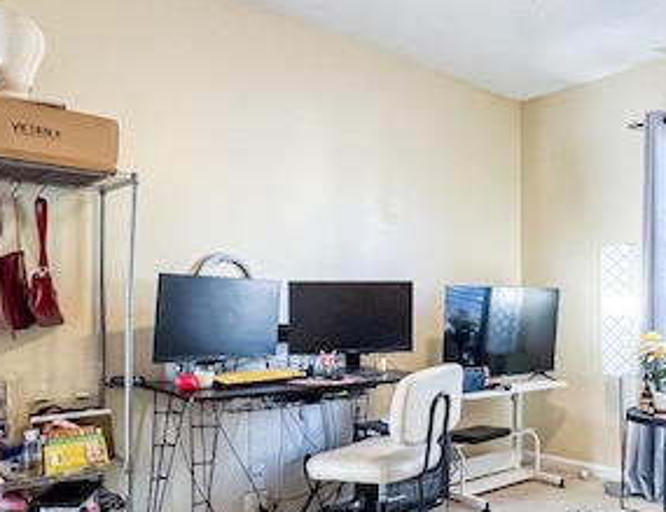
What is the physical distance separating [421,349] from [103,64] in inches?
91.1

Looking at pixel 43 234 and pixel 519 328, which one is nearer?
pixel 43 234

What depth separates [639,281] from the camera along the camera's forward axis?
369cm

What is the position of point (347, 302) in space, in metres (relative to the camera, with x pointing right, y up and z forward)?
(0.11, -0.26, 3.49)

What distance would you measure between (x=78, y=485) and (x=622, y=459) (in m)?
2.80

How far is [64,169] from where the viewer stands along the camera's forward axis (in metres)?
2.73

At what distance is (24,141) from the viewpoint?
8.62 ft

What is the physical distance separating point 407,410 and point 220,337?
0.98 m

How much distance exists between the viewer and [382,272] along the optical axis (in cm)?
400

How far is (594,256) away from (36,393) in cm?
326

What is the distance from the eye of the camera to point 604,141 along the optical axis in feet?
13.6

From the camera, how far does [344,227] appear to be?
12.7ft

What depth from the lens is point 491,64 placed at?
13.6 ft

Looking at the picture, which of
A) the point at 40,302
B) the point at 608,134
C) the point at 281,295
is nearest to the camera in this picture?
the point at 40,302

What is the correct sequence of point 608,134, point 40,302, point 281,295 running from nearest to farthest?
point 40,302
point 281,295
point 608,134

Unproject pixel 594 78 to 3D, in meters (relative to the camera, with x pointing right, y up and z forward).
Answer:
(1.83, 1.25, 4.23)

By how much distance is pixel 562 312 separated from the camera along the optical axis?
14.4 ft

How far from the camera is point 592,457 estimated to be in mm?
4050

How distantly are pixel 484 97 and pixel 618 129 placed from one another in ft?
3.35

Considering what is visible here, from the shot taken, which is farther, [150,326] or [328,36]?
[328,36]

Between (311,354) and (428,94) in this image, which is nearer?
(311,354)

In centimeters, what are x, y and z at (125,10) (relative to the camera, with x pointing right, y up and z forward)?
(-89, 111, 331)

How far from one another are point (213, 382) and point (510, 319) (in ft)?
6.57
